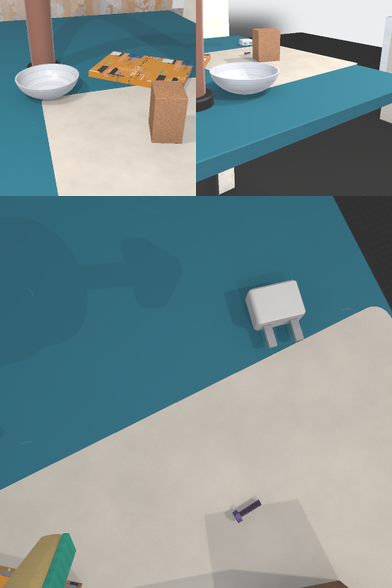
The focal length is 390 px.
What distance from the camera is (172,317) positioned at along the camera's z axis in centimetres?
31.1

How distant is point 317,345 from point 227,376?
78 mm

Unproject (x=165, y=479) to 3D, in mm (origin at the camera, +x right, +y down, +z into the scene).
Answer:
(-22, 65, 291)

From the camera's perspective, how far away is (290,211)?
328 mm

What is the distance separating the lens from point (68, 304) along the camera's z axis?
31.1cm

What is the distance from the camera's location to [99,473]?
0.291 m

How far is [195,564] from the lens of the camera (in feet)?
0.924

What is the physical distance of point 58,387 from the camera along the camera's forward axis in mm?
300

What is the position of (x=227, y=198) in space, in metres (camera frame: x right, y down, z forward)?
(0.027, -0.164, 0.329)

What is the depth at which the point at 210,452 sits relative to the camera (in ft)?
0.966

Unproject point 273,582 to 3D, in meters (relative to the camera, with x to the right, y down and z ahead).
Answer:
(0.057, 0.139, 0.280)

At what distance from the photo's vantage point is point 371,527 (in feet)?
0.943

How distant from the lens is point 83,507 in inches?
11.28

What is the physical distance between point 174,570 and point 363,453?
168mm
